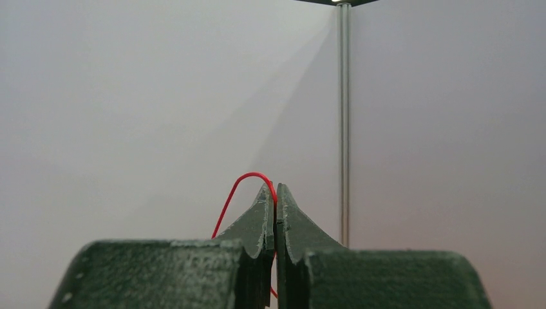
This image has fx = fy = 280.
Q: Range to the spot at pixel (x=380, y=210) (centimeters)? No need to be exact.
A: around 96 centimeters
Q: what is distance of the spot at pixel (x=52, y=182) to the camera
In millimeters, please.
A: around 453 millimeters
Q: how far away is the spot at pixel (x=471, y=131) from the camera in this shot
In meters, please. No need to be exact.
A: around 0.70 meters
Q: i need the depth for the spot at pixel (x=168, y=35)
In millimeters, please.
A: around 537 millimeters
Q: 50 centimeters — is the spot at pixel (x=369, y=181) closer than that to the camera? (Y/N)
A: N
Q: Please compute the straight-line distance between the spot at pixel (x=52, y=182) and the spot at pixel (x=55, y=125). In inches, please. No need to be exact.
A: around 4 inches
